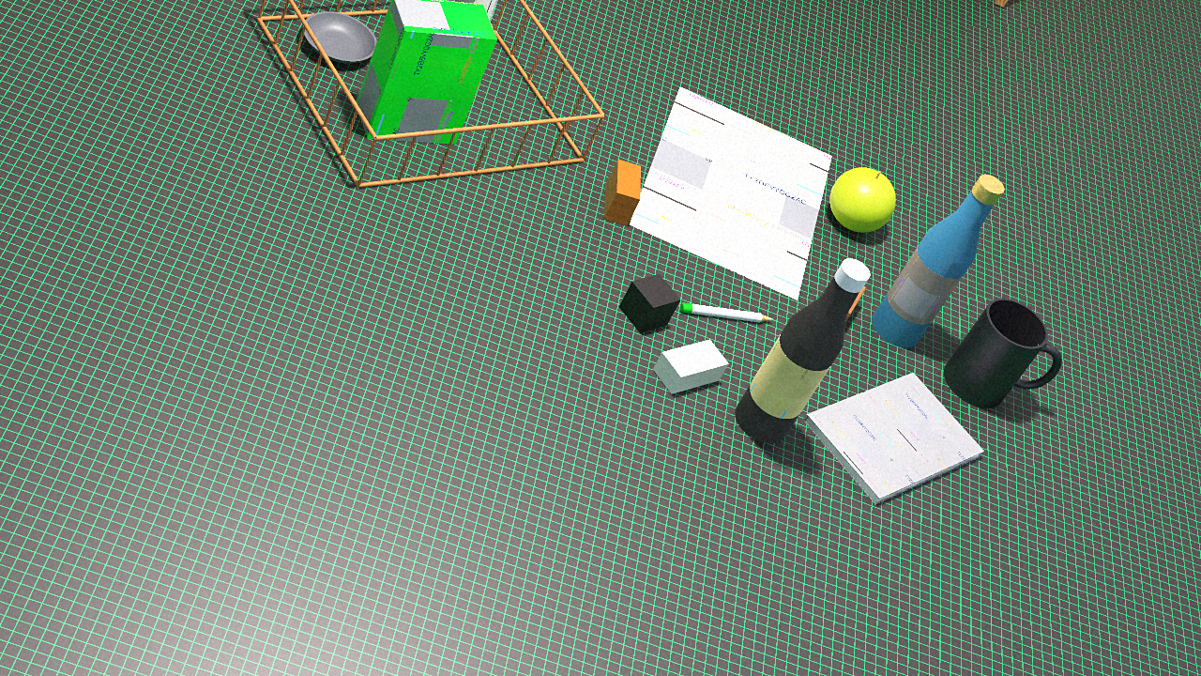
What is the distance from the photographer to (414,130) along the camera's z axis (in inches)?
82.16

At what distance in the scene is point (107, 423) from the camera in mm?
1683

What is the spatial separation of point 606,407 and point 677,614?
9.97 inches

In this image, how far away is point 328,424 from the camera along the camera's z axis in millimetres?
1774

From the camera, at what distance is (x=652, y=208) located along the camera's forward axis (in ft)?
7.118

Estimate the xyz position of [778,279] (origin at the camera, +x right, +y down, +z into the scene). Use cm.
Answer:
(20.4, -6.7, 216.3)

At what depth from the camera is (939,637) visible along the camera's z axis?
6.117 ft

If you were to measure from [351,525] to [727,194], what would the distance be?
29.04 inches

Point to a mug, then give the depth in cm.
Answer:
(999, 354), 207.8 cm

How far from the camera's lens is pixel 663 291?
201.4 centimetres

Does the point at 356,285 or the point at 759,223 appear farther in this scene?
the point at 759,223

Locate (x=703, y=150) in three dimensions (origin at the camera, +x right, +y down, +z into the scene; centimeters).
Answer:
(12.4, -22.6, 228.2)

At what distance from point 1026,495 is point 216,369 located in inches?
34.87

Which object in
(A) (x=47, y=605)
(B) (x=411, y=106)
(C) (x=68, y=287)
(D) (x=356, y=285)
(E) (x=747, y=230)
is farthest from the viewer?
(E) (x=747, y=230)

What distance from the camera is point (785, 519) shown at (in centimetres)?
190.1

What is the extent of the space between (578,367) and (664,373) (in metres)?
0.093

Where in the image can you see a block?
(622, 192)

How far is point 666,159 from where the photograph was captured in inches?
88.36

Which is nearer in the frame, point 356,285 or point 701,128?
point 356,285
